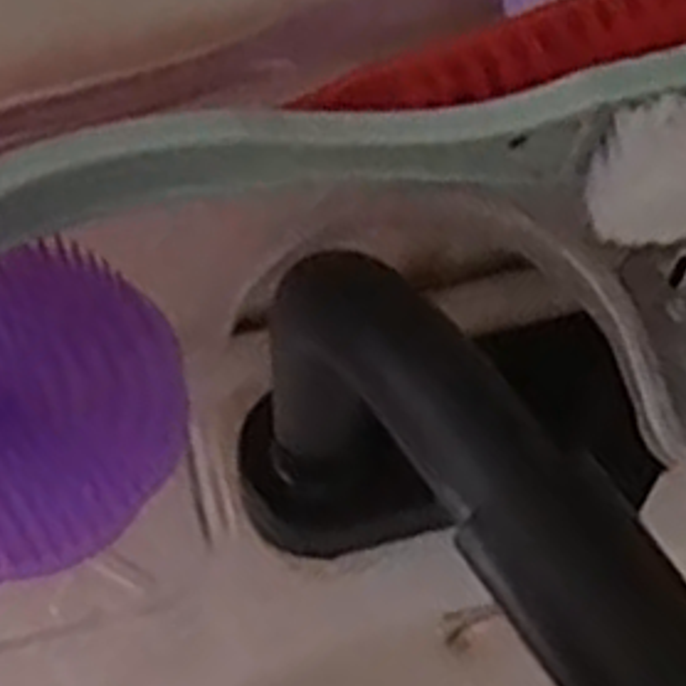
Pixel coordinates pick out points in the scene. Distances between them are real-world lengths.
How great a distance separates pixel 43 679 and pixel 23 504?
16.4cm

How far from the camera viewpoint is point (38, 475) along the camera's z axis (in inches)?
11.45

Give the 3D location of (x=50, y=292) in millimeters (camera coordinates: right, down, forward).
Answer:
(-59, -10, 308)

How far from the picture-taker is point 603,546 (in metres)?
0.262

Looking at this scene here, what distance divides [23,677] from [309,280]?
18.3 cm

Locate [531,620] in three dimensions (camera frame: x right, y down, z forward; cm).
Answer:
(3.3, 4.8, 26.6)

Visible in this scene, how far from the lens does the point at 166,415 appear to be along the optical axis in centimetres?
29.4

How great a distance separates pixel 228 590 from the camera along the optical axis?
447mm

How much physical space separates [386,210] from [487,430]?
0.627 feet

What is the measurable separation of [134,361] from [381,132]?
6.7cm

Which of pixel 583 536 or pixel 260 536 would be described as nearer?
pixel 583 536

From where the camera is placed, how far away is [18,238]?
303mm

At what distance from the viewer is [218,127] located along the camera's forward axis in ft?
0.964

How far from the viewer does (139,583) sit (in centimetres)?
44.3

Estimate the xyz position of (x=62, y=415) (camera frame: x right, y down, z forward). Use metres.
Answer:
(-0.054, 0.014, 0.296)

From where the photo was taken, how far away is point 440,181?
0.319m

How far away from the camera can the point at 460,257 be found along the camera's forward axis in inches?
19.03

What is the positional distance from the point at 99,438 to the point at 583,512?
0.305 ft
